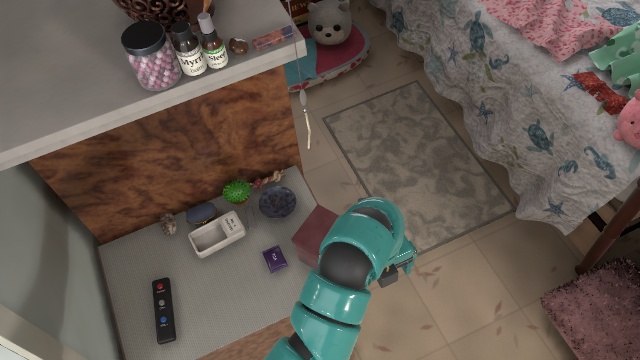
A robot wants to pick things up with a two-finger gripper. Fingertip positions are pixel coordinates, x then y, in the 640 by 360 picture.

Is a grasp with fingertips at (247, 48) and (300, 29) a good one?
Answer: No

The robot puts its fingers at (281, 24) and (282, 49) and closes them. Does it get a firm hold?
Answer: Yes

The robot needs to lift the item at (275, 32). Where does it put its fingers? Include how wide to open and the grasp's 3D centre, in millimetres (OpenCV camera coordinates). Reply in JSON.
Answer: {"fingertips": [[268, 30], [280, 48]], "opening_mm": 43, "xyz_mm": [-66, -205, 805]}

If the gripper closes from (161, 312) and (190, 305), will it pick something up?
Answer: No

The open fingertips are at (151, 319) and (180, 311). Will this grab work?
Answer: Yes

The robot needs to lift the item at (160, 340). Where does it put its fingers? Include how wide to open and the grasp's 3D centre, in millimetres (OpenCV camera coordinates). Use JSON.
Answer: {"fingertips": [[152, 312], [177, 305]], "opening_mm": 66, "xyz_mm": [-389, 323, 1384]}

